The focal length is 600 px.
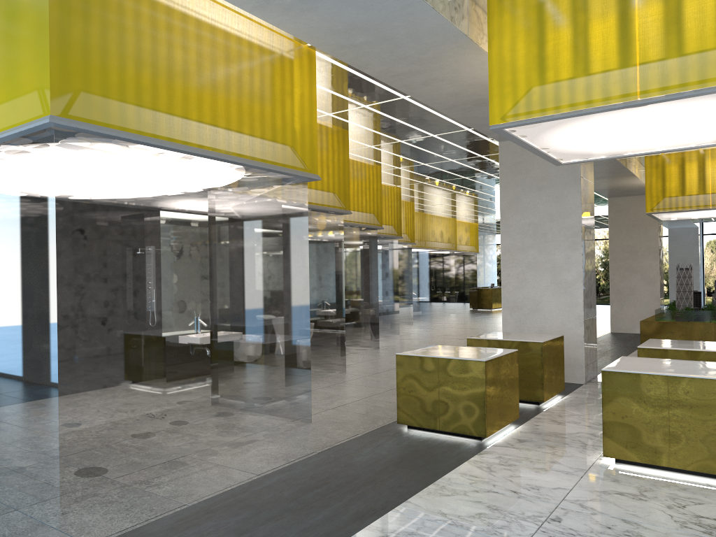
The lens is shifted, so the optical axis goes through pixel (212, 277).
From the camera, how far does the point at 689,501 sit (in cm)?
599

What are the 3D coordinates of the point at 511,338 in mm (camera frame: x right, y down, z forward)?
(5472, 1110, 10948)

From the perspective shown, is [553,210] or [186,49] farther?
[553,210]

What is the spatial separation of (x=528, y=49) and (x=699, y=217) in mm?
17709

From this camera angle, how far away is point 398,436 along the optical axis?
8.60m

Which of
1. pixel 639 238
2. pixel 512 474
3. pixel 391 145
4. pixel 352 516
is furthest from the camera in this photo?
pixel 639 238

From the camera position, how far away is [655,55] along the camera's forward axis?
633 centimetres

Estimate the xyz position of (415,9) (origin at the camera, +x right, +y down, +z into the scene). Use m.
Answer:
(2.34, -3.08, 6.84)

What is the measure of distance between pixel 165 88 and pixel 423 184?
1832cm

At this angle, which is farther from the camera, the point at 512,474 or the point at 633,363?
the point at 633,363

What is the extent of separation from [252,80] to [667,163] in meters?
16.2

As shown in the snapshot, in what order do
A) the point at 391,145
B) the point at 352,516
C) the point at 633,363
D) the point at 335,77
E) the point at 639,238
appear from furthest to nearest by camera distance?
the point at 639,238
the point at 391,145
the point at 335,77
the point at 633,363
the point at 352,516

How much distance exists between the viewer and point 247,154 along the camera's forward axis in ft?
26.9

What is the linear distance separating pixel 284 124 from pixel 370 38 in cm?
174

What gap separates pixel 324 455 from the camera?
773cm

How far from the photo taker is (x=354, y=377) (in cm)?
1380

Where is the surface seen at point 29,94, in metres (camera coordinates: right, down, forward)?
(-1.89, -1.89, 6.15)

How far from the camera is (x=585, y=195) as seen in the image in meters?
12.9

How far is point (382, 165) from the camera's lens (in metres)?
19.1

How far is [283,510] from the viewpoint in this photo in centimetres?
590

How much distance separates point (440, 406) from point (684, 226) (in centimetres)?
4131

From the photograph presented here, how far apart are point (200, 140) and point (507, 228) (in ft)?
30.0

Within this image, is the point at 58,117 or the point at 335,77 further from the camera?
the point at 335,77
